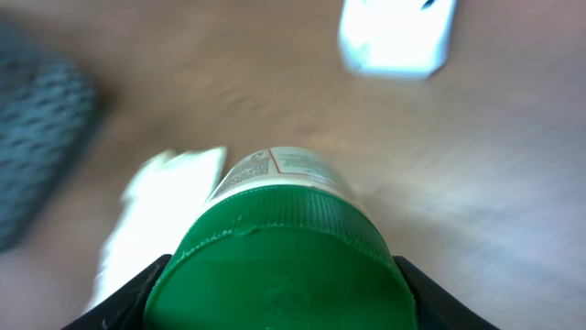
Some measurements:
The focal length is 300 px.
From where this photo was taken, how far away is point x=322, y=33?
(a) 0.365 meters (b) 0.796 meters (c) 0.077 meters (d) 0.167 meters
a
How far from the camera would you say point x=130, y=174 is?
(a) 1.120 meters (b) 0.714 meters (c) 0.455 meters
c
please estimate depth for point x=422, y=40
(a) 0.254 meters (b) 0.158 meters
a
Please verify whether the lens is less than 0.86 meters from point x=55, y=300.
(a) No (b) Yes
b
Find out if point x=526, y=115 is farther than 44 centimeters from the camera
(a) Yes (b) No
b
